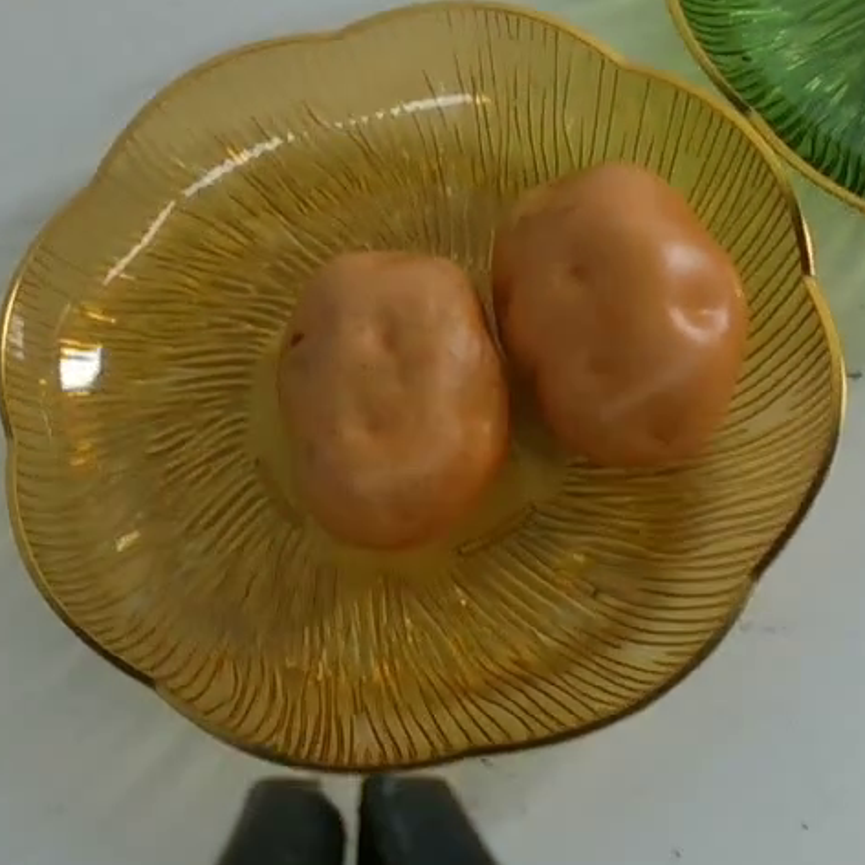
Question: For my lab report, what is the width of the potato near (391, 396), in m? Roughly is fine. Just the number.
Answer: 0.06

